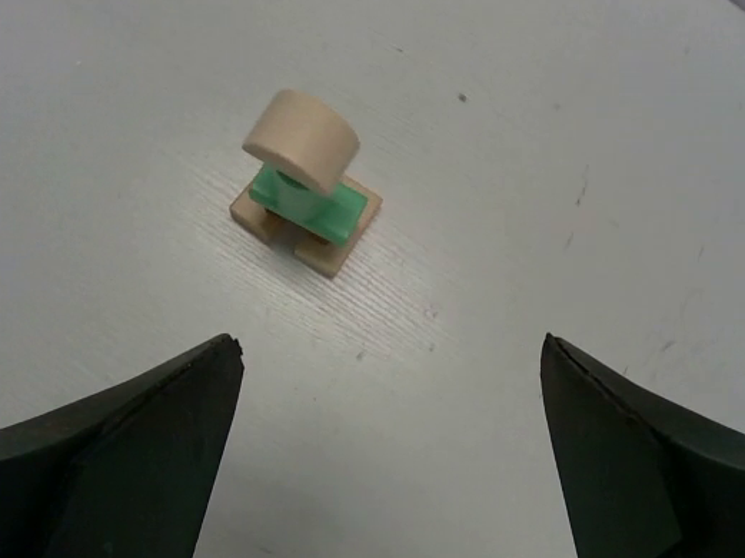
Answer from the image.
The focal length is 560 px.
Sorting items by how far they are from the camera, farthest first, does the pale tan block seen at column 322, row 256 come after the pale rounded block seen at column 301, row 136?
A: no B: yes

A

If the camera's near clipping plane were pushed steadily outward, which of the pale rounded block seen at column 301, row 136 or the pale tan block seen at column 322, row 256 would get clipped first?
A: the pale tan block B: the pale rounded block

B

